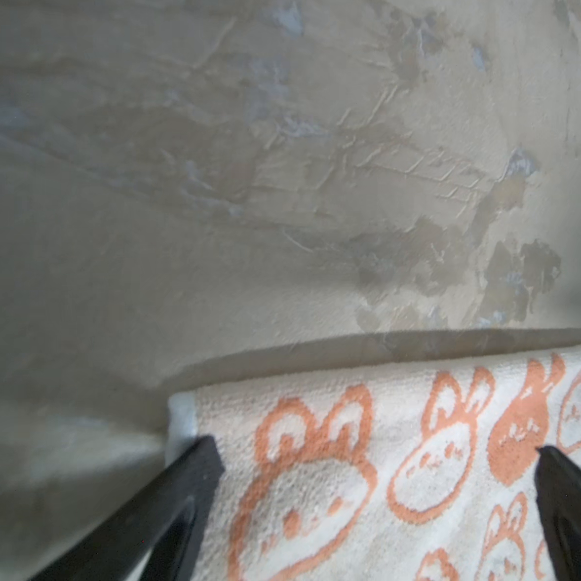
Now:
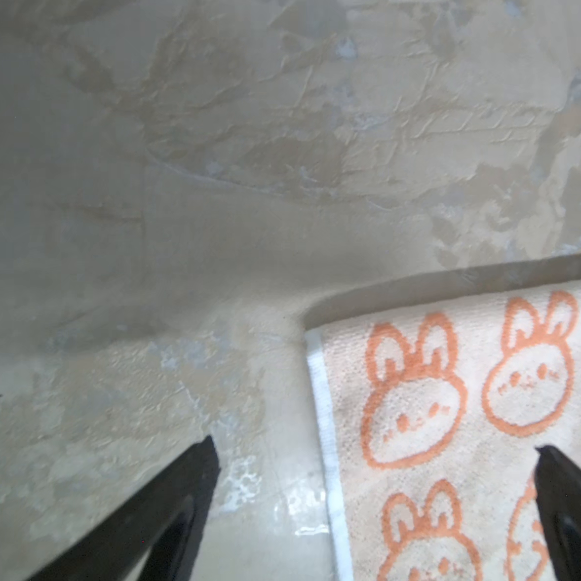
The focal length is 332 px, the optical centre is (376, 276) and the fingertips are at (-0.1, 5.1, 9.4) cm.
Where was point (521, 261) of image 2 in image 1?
[440, 331]
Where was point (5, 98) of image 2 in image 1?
out of view
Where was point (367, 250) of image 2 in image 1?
[271, 299]
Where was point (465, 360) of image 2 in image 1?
[379, 440]
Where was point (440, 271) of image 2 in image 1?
[358, 334]
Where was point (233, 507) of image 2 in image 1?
out of view
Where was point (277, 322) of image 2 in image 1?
[101, 396]
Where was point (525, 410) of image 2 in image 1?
[427, 493]
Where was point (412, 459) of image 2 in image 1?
[294, 569]
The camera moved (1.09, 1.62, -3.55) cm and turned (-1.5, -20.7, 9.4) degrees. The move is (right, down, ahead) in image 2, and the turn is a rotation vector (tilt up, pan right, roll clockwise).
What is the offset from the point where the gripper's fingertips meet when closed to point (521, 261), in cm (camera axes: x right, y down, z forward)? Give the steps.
Match in image 1: (440, 331)
Lens distortion: small
With the camera's turn undone = (440, 331) rotated by (1.5, 20.7, -9.4) degrees = (589, 306)
Parallax in x = 589 - 521 = 68 px
Pixels from centre = 589 - 376 = 213 px
Depth = (focal length × move right - pixels from centre × move ahead) / parallax = (332 × 1.09 - 213 × (-3.55)) / 68 = (361.88 - (-756.15)) / 68 = 1118.03 / 68 = 16.4 cm
Right of the camera = (x - centre x) × depth / focal length = (521 - 376) × 16.4 / 332 = 7.2 cm
Down from the camera = (y - centre y) × depth / focal length = (261 - 276) × 16.4 / 332 = -0.7 cm
Offset = (right, down, depth) - fingertips = (7.2, -0.7, 16.4) - (-0.1, 5.1, 9.4) = (7.3, -5.8, 7.0) cm
Between the fingers? no
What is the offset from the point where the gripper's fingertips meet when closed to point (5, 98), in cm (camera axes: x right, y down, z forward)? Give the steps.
Match in image 1: out of view, so can't triangulate
Depth ≈ 11.2 cm
Right of the camera ≈ -12.6 cm
Down from the camera ≈ -5.6 cm
Offset = (right, down, depth) - fingertips = (-12.6, -5.6, 11.2) - (-0.1, 5.1, 9.4) = (-12.5, -10.7, 1.8) cm
Between the fingers? no
